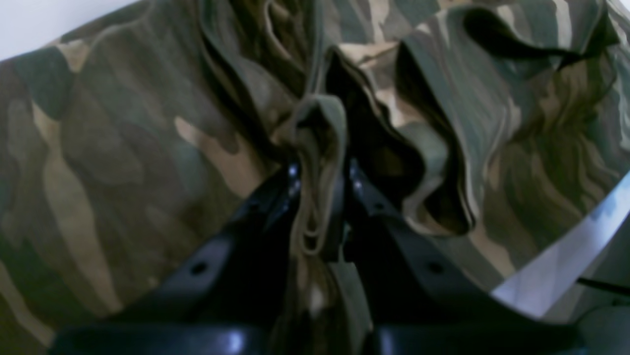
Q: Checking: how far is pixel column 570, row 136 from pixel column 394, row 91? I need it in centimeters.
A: The Euclidean distance from pixel column 570, row 136 to pixel column 394, row 91 measures 14.7 cm.
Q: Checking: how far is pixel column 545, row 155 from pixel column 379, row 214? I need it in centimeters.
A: The Euclidean distance from pixel column 545, row 155 to pixel column 379, row 214 measures 16.1 cm.
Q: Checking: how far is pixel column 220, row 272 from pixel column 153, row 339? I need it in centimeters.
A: The Euclidean distance from pixel column 220, row 272 to pixel column 153, row 339 measures 2.3 cm.
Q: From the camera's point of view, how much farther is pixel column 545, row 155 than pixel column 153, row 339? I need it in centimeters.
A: The additional distance from the camera to pixel column 545, row 155, beyond pixel column 153, row 339, is 13.6 cm.
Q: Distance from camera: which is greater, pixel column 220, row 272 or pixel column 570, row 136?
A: Between pixel column 220, row 272 and pixel column 570, row 136, the one lying at greater depth is pixel column 570, row 136.
